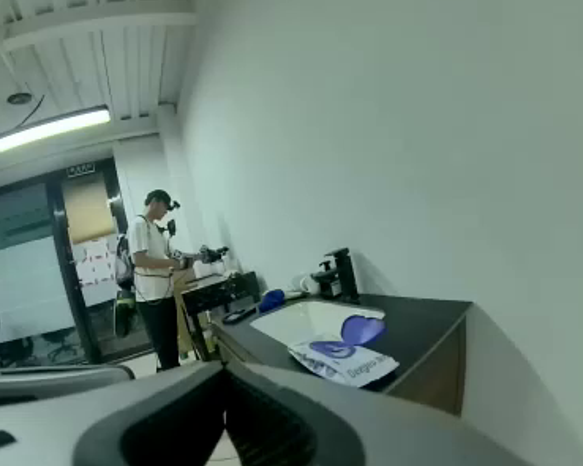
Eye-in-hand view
(1) What's the distance from my viewpoint to the surface at (48, 310)? Reply in plain English.
Solution: It's about 1.91 meters away.
(2) Is the distance from the camera to the surface at (441, 209) greater than the distance to the surface at (244, 142)?
Solution: no
(3) What depth does the camera see the surface at (272, 172) at? Reply in plain English.
Solution: 1.19 meters.
(4) the surface at (125, 221) further from lens than the surface at (124, 248)
Solution: yes
(5) Say the depth of the surface at (127, 63). Reply in plain English.
Solution: Its depth is about 1.60 meters.
